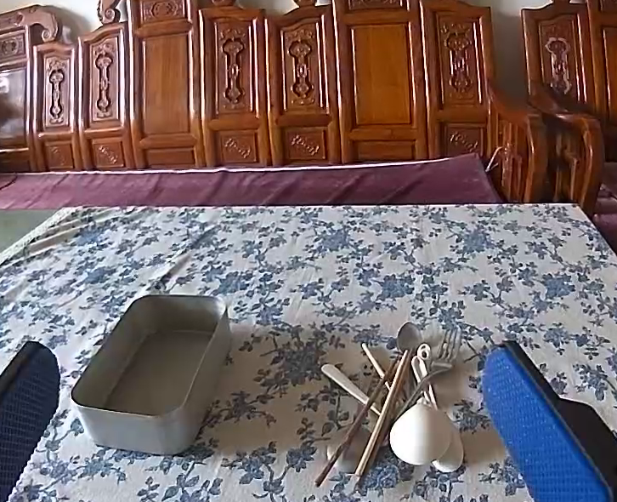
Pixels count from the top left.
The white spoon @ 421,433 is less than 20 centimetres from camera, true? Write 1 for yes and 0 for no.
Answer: 0
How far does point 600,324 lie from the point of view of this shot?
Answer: 57.8 centimetres
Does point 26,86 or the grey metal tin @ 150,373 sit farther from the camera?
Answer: point 26,86
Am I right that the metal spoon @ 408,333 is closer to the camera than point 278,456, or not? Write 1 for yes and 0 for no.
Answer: 0
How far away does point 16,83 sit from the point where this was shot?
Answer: 173.7 centimetres
